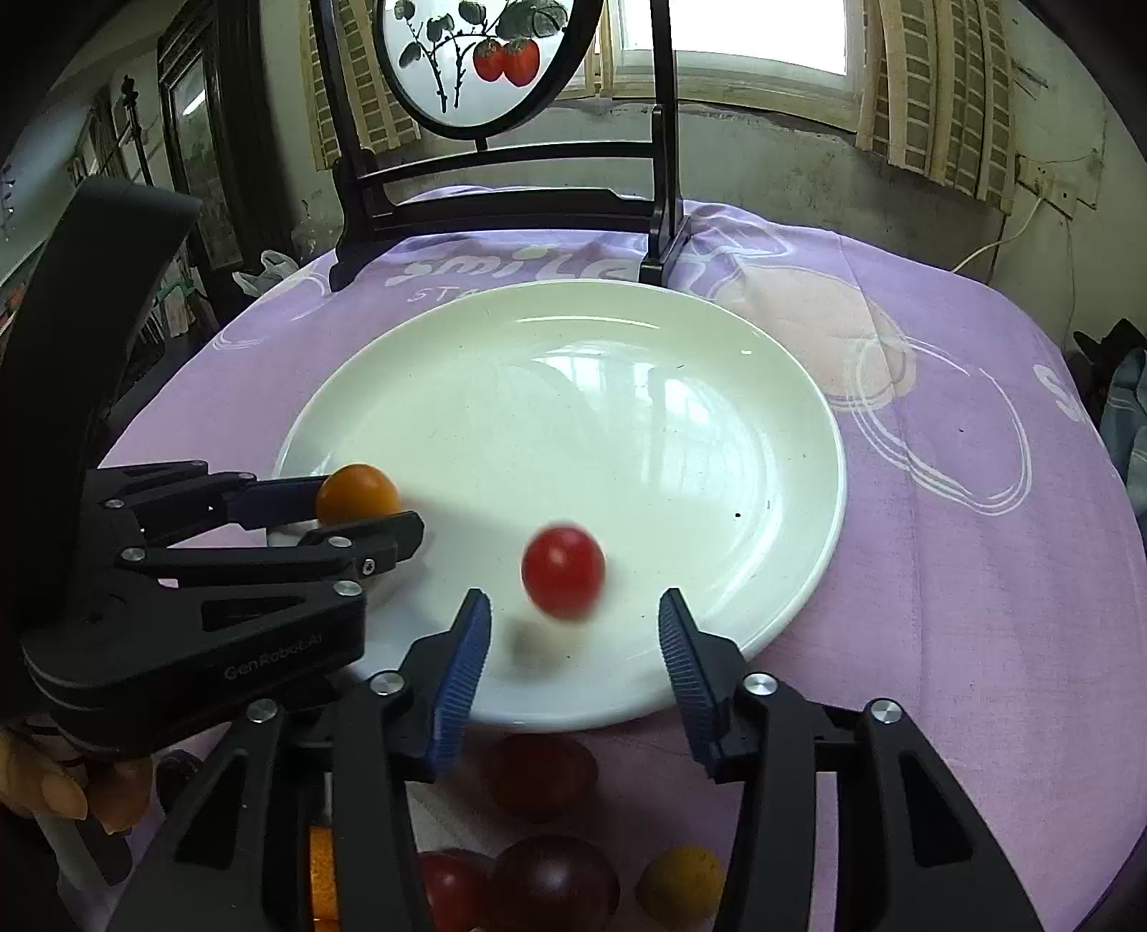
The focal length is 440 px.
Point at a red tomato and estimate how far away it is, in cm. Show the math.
Location: (563, 564)
Endpoints: (543, 610), (583, 530)
Apparent size = sqrt((583 - 543)^2 + (610 - 530)^2) = 89 px
True size: about 3.1 cm
Depth = focal length * true size / apparent size = 440 * 3.1 / 89 = 15.3 cm
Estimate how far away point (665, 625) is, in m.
0.11
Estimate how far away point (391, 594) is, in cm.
16.0
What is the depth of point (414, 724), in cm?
6.8
